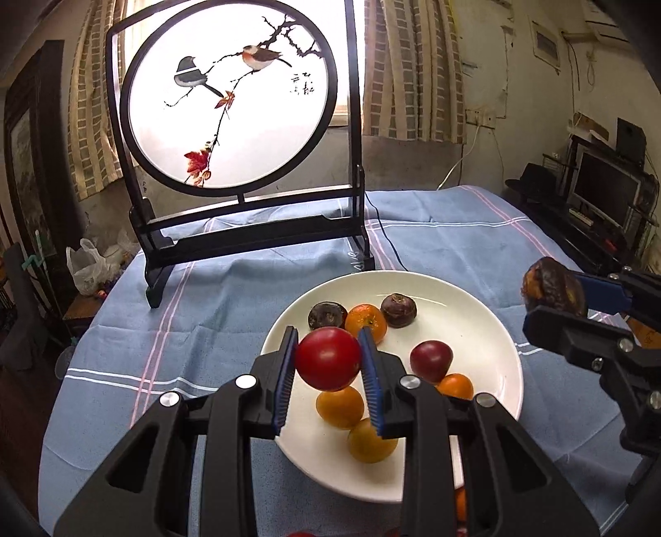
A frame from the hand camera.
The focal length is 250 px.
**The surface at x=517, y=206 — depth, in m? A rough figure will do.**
From the lens, the surface at x=517, y=206 is about 1.00 m away.

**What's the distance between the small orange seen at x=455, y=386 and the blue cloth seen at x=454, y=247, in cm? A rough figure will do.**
The vector from the small orange seen at x=455, y=386 to the blue cloth seen at x=454, y=247 has a length of 29 cm.

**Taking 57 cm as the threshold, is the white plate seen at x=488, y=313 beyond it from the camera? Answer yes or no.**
no

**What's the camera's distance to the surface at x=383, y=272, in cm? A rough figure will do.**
Relative to the camera, the surface at x=383, y=272 sits at a depth of 31 cm.

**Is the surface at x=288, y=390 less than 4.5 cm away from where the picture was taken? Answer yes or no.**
no

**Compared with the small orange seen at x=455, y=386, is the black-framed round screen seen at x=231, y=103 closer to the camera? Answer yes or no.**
no

